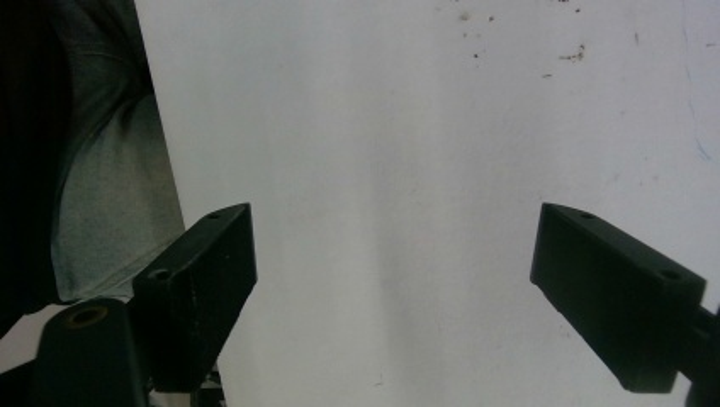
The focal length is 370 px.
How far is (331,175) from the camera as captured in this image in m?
0.22

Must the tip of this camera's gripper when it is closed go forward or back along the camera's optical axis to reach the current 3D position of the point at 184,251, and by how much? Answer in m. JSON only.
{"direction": "back", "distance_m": 0.038}

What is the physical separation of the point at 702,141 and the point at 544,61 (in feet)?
0.33

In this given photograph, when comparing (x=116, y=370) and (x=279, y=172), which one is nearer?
(x=116, y=370)

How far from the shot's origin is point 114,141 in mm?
321

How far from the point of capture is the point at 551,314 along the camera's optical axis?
0.22 meters

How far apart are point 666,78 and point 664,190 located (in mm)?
62

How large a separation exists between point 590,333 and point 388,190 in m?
0.14

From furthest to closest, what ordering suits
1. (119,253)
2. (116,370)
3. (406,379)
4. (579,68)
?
(119,253) > (406,379) > (579,68) > (116,370)

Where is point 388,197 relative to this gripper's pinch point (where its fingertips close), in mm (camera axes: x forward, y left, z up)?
(103, -8, 10)

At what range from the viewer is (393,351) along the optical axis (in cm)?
22.6

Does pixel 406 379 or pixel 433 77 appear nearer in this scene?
pixel 433 77

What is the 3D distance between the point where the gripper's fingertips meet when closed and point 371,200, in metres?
0.10

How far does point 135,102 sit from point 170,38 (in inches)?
6.95

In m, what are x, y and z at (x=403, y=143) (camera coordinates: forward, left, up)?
(0.212, -0.025, 0.034)

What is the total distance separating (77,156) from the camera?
0.31 metres

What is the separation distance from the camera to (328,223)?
0.22 meters

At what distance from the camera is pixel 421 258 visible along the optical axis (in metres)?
0.22

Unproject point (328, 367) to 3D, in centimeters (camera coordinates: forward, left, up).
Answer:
(22.9, 1.9, -10.2)

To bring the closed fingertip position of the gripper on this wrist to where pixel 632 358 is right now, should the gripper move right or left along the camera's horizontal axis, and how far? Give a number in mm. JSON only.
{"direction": "right", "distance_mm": 44}

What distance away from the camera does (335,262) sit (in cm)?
22.1

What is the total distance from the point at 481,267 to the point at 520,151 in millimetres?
71

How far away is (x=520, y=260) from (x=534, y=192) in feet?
0.13

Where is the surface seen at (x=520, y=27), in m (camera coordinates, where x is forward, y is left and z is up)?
(0.203, -0.089, 0.097)

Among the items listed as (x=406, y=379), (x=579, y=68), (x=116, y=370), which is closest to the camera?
(x=116, y=370)

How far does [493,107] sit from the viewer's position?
8.19 inches
